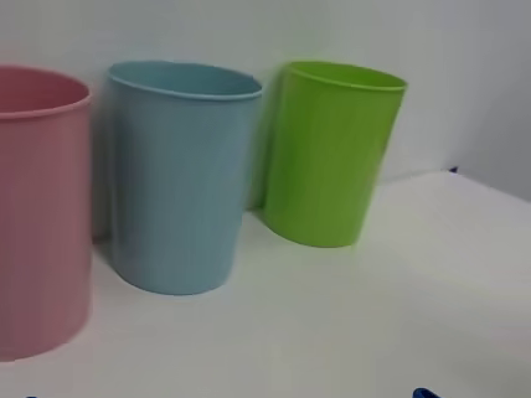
Please identify which of the pink bin located at (13, 170) and the light blue bin located at (178, 156) is nearest the camera. Answer in a sentence.
In this photo, of the pink bin located at (13, 170) and the light blue bin located at (178, 156), the one closer to the camera is the pink bin.
Is the light blue bin located at (178, 156) small enough across to fit a 20 centimetres opening? (yes/no)
yes
Longest side of the light blue bin located at (178, 156) — how long, in centimeters? Answer in a sentence.
The overall length of the light blue bin located at (178, 156) works out to 26.7 centimetres.
If I drew a straight line from the pink bin located at (13, 170) to the light blue bin located at (178, 156), how long would it be, in centimeters? Answer in a sentence.
The 3D distance between the pink bin located at (13, 170) and the light blue bin located at (178, 156) comes to 16.2 centimetres.
